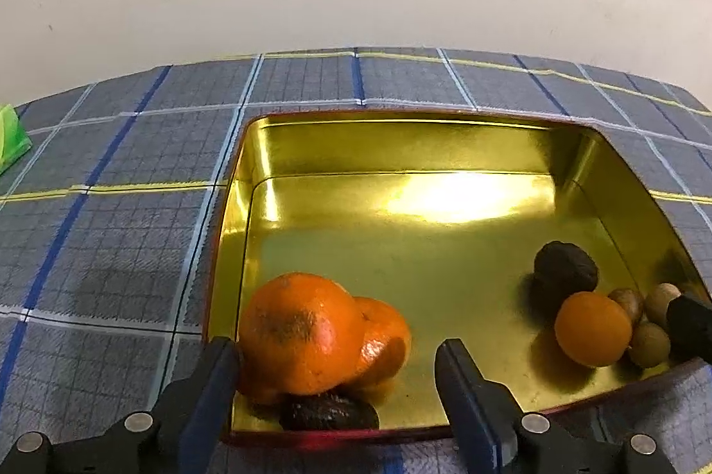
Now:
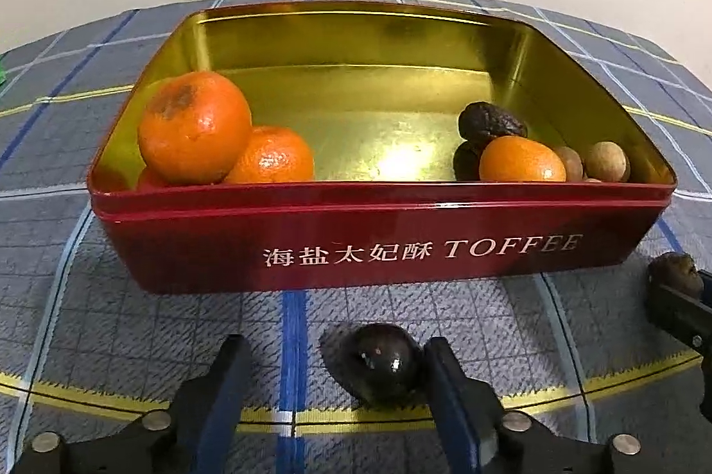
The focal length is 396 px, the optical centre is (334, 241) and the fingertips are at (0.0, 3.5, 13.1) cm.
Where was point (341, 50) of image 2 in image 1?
[408, 156]
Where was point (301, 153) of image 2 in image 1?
[398, 332]
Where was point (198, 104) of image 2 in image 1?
[317, 336]
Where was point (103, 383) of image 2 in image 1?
out of view
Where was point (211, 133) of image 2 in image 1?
[328, 358]
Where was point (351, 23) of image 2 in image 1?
[418, 129]
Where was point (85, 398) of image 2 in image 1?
out of view
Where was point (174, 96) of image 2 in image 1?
[286, 320]
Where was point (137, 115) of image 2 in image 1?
[223, 290]
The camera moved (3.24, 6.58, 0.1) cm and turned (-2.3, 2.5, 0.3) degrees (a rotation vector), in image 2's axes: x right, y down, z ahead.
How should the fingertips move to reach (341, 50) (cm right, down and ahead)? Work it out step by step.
Match in image 1: (408, 156)
Lens distortion: too large to triangulate
Depth ≈ 24.6 cm
Right of the camera ≈ 0.5 cm
Down from the camera ≈ -13.0 cm
From the fingertips = (right, down, depth) − fingertips = (0.5, -13.0, 24.6) − (0.0, 3.5, 13.1) = (0.5, -16.5, 11.5) cm
Would the fingertips close on that exact spot? no
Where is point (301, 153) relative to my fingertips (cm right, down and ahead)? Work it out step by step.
Match in image 1: (398, 332)
Lens distortion: small
Corrected for the turn = (398, 332) rotated by (2.3, -2.5, -0.3) degrees = (380, 315)
Disparity in y = 315 − 153 = 162 px
Pixels from centre = 315 − 241 = 74 px
Depth = (focal length × move down − pixels from centre × move ahead) / disparity = (396 × 6.58 − 74 × 0.1) / 162 = (2605.68 − 7.4) / 162 = 2598.28 / 162 = 16.0 cm
Right of the camera = (x − centre x) × depth / focal length = (301 − 334) × 16.0 / 396 = -1.3 cm
Down from the camera = (y − centre y) × depth / focal length = (153 − 241) × 16.0 / 396 = -3.6 cm
From the fingertips = (right, down, depth) − fingertips = (-1.3, -3.6, 16.0) − (0.0, 3.5, 13.1) = (-1.3, -7.1, 2.9) cm
Would the fingertips close on that exact spot? no
